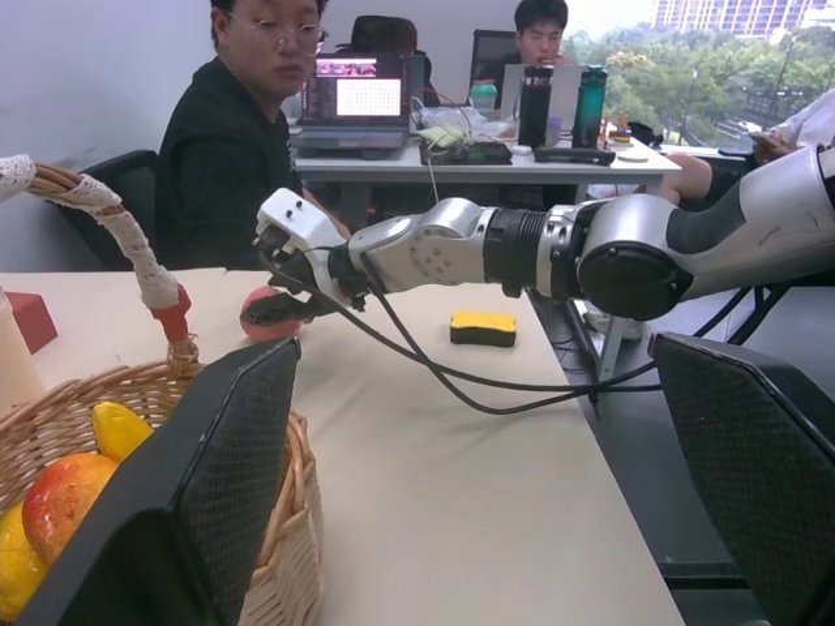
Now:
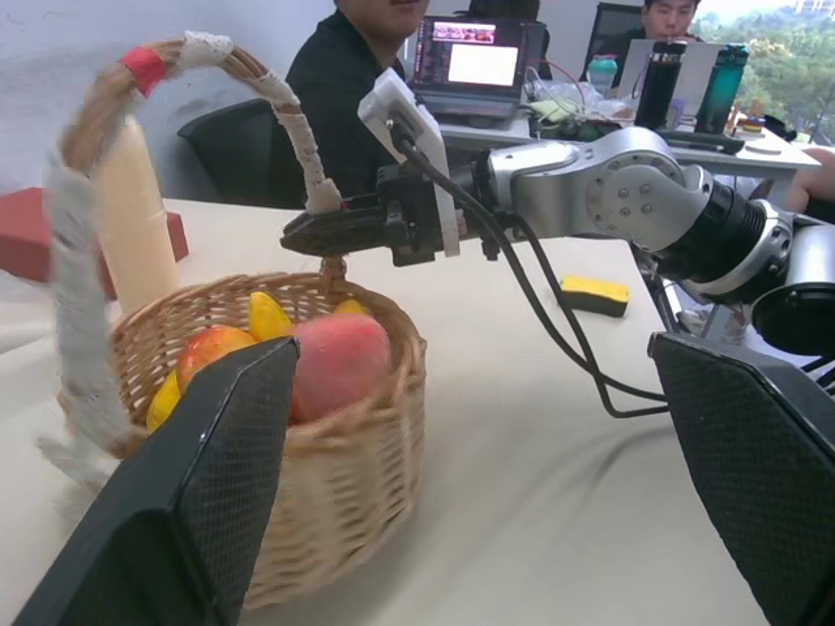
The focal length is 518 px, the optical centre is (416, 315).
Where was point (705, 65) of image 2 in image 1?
[572, 86]
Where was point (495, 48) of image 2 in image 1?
[378, 81]
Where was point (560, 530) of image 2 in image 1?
[462, 587]
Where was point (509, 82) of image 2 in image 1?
[396, 112]
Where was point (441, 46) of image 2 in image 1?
[326, 82]
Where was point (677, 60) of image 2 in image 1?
[547, 83]
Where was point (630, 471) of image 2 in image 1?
[528, 510]
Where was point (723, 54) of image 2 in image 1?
[585, 75]
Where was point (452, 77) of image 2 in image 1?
[340, 111]
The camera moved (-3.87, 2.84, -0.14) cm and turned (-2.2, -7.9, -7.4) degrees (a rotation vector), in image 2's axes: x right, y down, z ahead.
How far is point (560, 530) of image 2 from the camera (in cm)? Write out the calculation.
In image 1: (462, 587)
Lens distortion: small
With the camera's turn undone = (462, 587) rotated by (2.2, 7.9, 7.4) degrees = (499, 575)
Parallax in x = 499 - 560 = -61 px
Pixels from centre = 499 - 416 = 83 px
Depth = (focal length * move right - pixels from centre * move ahead) / parallax = (518 * (-3.87) - 83 * (-0.14)) / (-61) = (-2004.66 - (-11.62)) / (-61) = -1993.04 / (-61) = 32.7 cm
